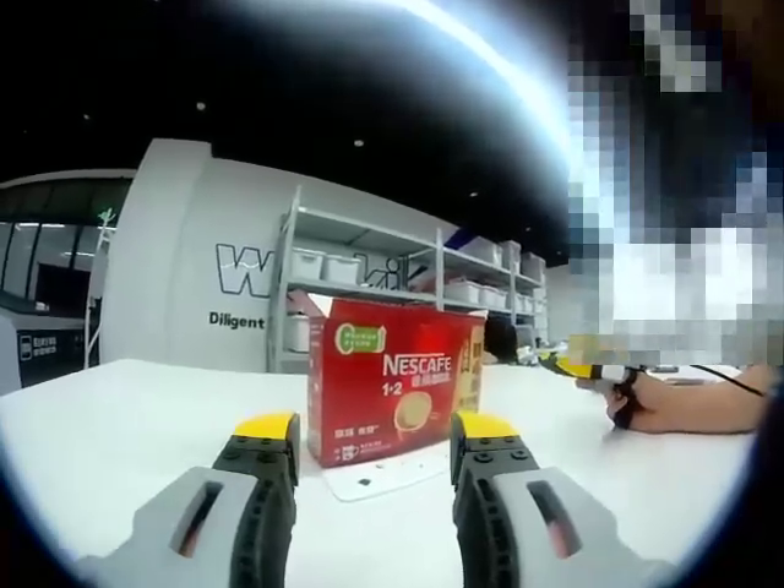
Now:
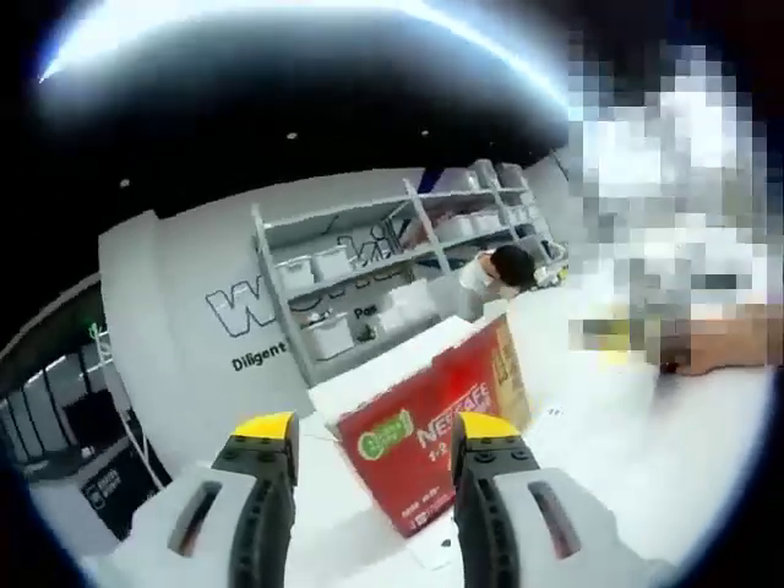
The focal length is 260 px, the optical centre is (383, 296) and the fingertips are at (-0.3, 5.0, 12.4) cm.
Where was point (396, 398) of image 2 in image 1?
[379, 313]
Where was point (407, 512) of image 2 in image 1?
[339, 434]
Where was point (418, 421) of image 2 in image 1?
[389, 346]
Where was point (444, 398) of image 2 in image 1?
[414, 344]
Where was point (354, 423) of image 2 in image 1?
[341, 312]
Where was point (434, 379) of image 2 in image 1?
[412, 321]
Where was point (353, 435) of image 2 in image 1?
[336, 323]
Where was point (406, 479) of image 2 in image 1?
[355, 398]
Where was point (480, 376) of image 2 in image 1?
[448, 351]
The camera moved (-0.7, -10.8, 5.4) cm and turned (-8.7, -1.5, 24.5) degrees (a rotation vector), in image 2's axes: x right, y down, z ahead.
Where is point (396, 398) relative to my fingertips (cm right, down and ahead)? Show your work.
In image 1: (379, 313)
Lens distortion: small
Corrected for the turn = (379, 313) rotated by (8.7, 1.5, -24.5) degrees = (385, 273)
Parallax in y = 273 - 398 = -125 px
Pixels from centre = 273 - 296 = -23 px
Depth = (focal length * move down - pixels from centre * move ahead) / parallax = (260 * (-10.8) - (-23) * 5.4) / (-125) = (-2808 - (-124.2)) / (-125) = -2683.8 / (-125) = 21.5 cm
Right of the camera ≈ 1.1 cm
Down from the camera ≈ 8.9 cm
From the fingertips = (right, down, depth) - fingertips = (1.1, 8.9, 21.5) - (-0.3, 5.0, 12.4) = (1.4, 3.9, 9.1) cm
Between the fingers? no
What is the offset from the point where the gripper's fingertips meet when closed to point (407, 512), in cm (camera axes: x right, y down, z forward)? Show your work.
In image 1: (339, 434)
Lens distortion: too large to triangulate
Estimated depth ≈ 18.7 cm
Right of the camera ≈ 2.3 cm
Down from the camera ≈ 21.1 cm
From the fingertips = (right, down, depth) - fingertips = (2.3, 21.1, 18.7) - (-0.3, 5.0, 12.4) = (2.6, 16.1, 6.3) cm
Between the fingers? no
